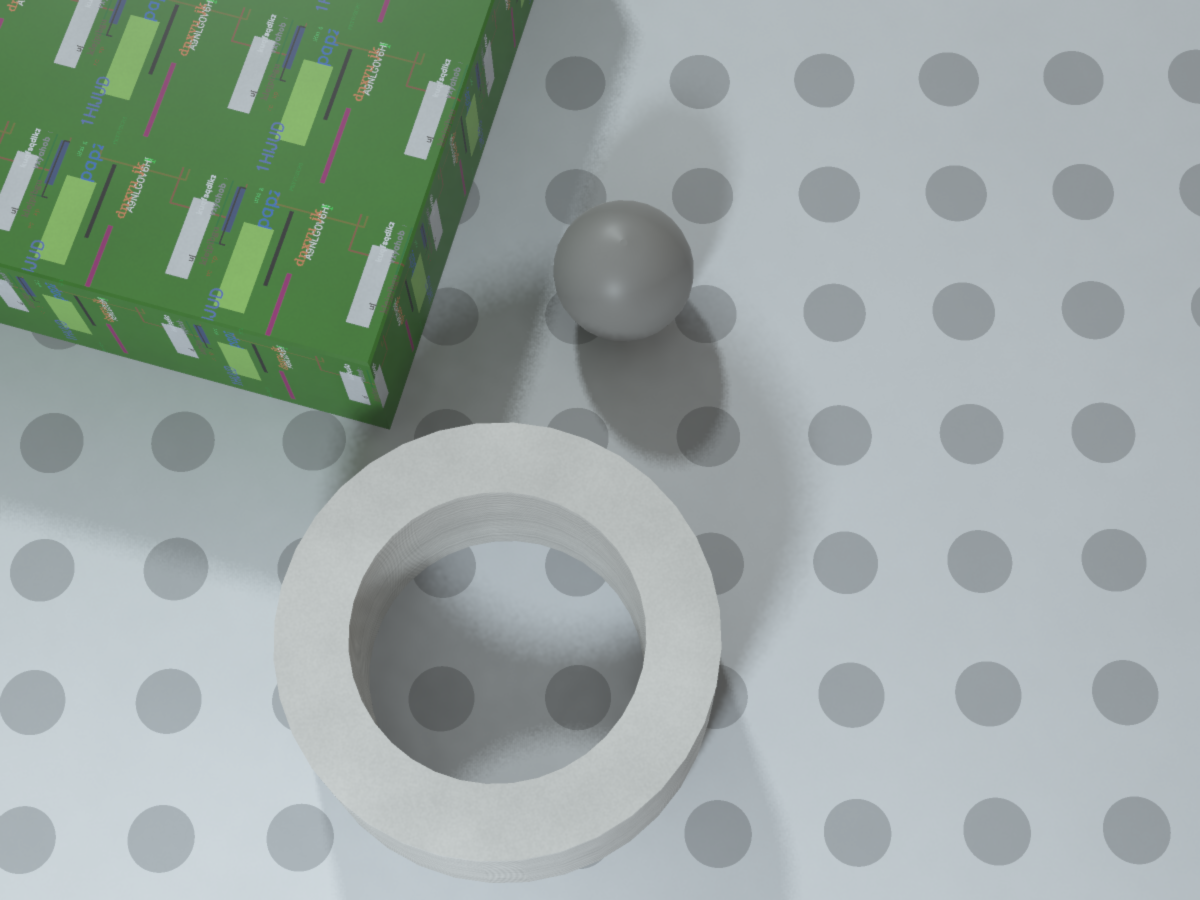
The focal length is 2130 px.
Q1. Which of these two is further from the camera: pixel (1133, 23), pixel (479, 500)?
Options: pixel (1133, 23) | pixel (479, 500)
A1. pixel (1133, 23)

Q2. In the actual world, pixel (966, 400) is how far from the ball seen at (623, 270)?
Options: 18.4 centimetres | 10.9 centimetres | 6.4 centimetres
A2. 10.9 centimetres

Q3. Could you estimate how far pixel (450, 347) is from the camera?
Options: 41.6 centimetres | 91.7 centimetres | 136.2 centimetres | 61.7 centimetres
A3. 61.7 centimetres

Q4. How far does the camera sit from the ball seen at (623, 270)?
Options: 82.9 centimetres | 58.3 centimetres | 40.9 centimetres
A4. 58.3 centimetres

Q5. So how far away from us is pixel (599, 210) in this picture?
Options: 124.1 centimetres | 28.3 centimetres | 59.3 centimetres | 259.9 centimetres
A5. 59.3 centimetres

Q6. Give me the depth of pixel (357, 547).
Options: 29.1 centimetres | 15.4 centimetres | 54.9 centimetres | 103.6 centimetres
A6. 54.9 centimetres

